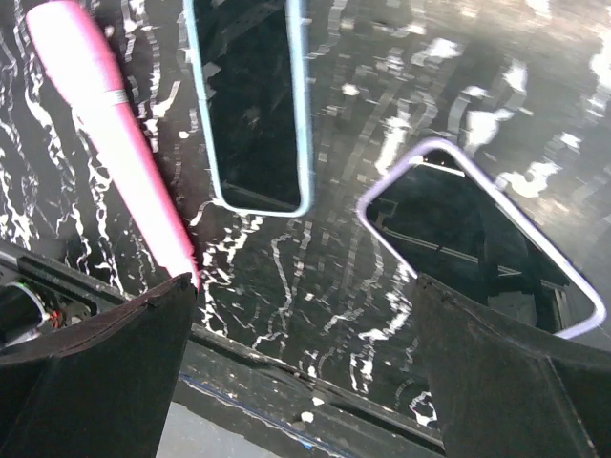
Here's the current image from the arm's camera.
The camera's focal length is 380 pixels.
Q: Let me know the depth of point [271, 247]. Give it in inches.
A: Around 12.0 in
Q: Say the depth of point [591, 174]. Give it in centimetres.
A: Around 20.3 cm
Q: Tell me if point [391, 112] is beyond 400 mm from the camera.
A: No
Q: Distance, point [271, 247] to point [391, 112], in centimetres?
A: Around 14.1 cm
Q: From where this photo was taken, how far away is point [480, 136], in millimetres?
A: Around 215 mm
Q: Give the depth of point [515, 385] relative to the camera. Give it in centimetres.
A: Around 7.6 cm
